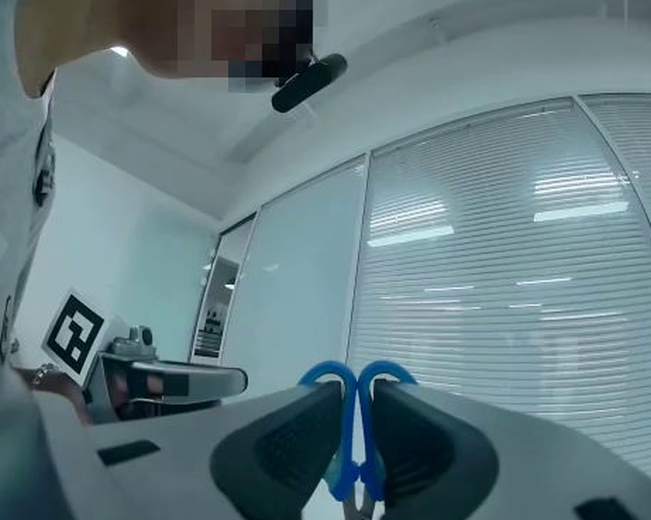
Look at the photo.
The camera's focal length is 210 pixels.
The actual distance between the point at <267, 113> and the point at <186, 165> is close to 103.9cm.
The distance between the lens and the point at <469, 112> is 76.1cm.
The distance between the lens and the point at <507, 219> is 55.2cm.
